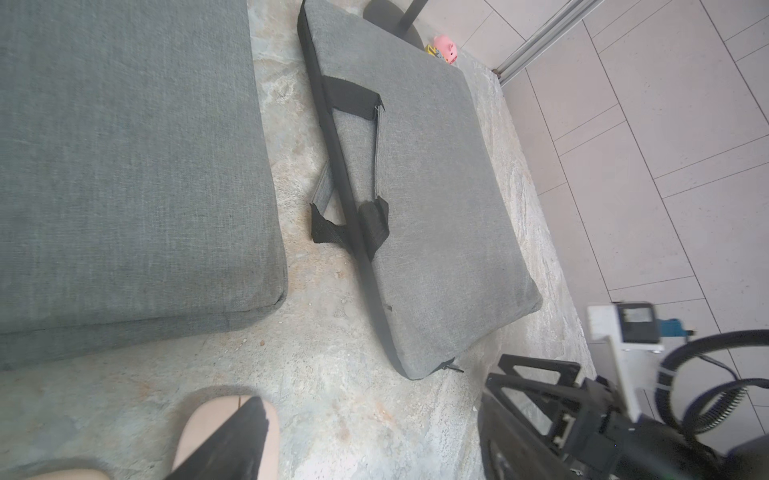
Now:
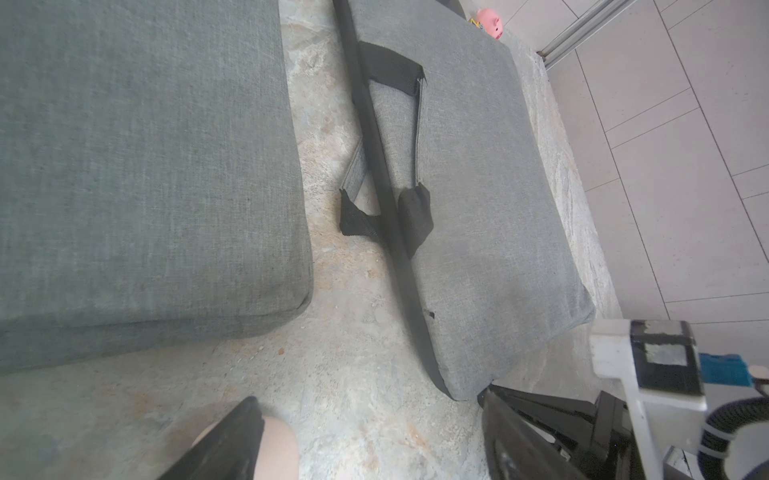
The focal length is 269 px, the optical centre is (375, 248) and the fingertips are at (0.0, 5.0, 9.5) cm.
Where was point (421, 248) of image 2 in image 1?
[380, 252]
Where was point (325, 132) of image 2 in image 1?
[296, 153]
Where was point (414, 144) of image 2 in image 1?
[373, 162]
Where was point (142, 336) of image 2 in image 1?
[145, 331]
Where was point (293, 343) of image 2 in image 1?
[272, 336]
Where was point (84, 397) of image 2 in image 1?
[96, 384]
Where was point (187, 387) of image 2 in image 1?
[182, 374]
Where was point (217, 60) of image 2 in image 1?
[199, 101]
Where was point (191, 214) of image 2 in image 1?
[183, 230]
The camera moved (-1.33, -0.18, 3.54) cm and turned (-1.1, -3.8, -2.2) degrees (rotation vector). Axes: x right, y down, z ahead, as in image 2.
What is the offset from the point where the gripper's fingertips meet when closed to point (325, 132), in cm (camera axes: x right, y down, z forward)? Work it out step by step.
In image 1: (296, 153)
Lens distortion: small
Corrected for the turn = (296, 153) rotated by (1.1, 3.8, 2.2) degrees = (318, 146)
Parallax in y = 146 - 132 = 14 px
Pixels from centre = 146 - 248 = -102 px
Depth = (focal length * move down - pixels from centre * move ahead) / parallax = (269 * (-0.18) - (-102) * 3.54) / 14 = (-48.42 - (-361.08)) / 14 = 312.66 / 14 = 22.3 cm
Right of the camera: about -4.2 cm
Down from the camera: about -9.0 cm
Offset = (right, down, depth) - fingertips = (-4.2, -9.0, 22.3) - (0.0, 5.0, 9.5) = (-4.2, -14.0, 12.8) cm
Is that point where the fingertips would close? no
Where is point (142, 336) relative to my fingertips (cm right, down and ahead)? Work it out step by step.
In image 1: (145, 331)
Lens distortion: small
Corrected for the turn = (145, 331) rotated by (1.1, 3.8, 2.2) degrees = (173, 313)
Parallax in x = 173 - 142 = 31 px
Pixels from centre = 173 - 375 = -202 px
Depth = (focal length * move right - pixels from centre * move ahead) / parallax = (269 * (-1.33) - (-202) * 3.54) / 31 = (-357.77 - (-715.08)) / 31 = 357.31 / 31 = 11.5 cm
Right of the camera: about -10.0 cm
Down from the camera: about 3.5 cm
Offset = (right, down, depth) - fingertips = (-10.0, 3.5, 11.5) - (0.0, 5.0, 9.5) = (-10.0, -1.5, 2.0) cm
Is that point where the fingertips would close? no
